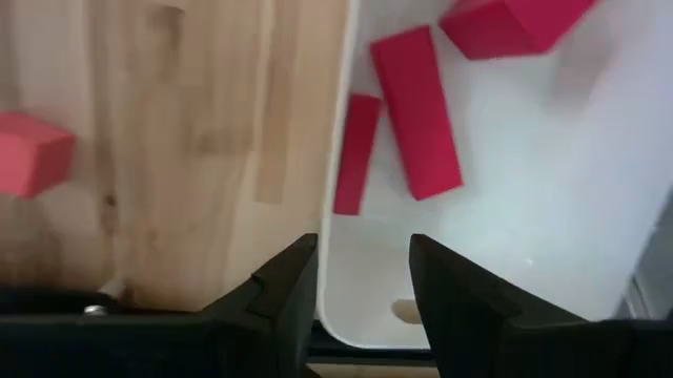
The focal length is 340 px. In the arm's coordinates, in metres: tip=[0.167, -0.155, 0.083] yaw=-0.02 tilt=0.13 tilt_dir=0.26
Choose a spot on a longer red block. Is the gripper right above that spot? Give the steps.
Longer red block: pixel (363, 104)
Where the gripper would land: (335, 175)
Error right in the picture ≈ 0.015 m
Error up in the picture ≈ 0.040 m
Picture right, in the arm's axes = (cos(yaw), sin(yaw)) = (cos(-0.02), sin(-0.02)) = (1.000, -0.020)
Picture up, in the arm's axes = (-sin(yaw), cos(yaw)) = (0.020, 1.000)
Move = error right · picture right + error up · picture up = 0.015 · (1.000, -0.020) + 0.040 · (0.020, 1.000) = (0.016, 0.040) m
Target = tip + move = (0.167, -0.155) + (0.016, 0.040) = (0.183, -0.115) m
Distance to move = √(0.016² + 0.040²) = 0.043 m
Lined up (within 0.02 m)? 0.043 ≥ 0.02, so no
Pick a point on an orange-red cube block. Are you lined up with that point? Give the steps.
Orange-red cube block: pixel (494, 27)
Where the gripper would land: (335, 175)
Error right in the picture ≈ 0.066 m
Error up in the picture ≈ 0.074 m
Picture right, in the arm's axes = (cos(yaw), sin(yaw)) = (cos(-0.02), sin(-0.02)) = (1.000, -0.020)
Picture up, in the arm's axes = (-sin(yaw), cos(yaw)) = (0.020, 1.000)
Move = error right · picture right + error up · picture up = 0.066 · (1.000, -0.020) + 0.074 · (0.020, 1.000) = (0.067, 0.073) m
Target = tip + move = (0.167, -0.155) + (0.067, 0.073) = (0.234, -0.082) m
Distance to move = √(0.067² + 0.073²) = 0.099 m
Lined up (within 0.02 m)? 0.099 ≥ 0.02, so no
